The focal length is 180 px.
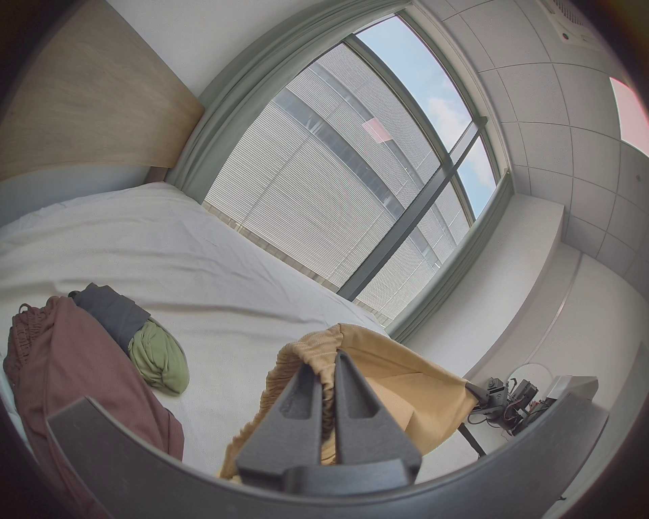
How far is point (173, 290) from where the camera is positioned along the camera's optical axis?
13.97 inches

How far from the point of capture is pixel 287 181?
110.3 centimetres

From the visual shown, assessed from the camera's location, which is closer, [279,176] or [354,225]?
[279,176]

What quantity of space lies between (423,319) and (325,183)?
174.4 centimetres

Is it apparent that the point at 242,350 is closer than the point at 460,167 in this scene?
Yes

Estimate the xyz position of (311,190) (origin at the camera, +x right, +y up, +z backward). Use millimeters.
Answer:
(-84, 483, -1178)

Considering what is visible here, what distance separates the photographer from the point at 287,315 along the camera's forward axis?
66.1cm

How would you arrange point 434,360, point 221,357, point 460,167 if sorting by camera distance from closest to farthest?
point 221,357
point 460,167
point 434,360

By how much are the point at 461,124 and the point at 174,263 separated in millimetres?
2586

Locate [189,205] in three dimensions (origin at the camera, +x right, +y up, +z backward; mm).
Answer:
(-721, 291, -776)

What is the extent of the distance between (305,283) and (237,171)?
0.849m

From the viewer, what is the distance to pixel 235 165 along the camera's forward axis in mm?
956

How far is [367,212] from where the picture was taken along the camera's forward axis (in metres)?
1.378

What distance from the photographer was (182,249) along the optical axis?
0.496 meters

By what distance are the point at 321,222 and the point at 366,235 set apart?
41.4cm

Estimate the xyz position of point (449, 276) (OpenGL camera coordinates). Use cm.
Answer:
(138.1, -18.6, -167.6)

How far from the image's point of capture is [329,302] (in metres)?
1.136

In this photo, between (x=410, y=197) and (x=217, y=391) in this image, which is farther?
(x=410, y=197)

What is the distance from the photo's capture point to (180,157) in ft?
2.391

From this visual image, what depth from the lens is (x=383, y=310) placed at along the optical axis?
1.739m

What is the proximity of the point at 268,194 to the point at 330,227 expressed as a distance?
1.678 feet

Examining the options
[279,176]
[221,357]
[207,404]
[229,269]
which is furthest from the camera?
[279,176]

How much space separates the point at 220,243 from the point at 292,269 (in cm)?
53.6
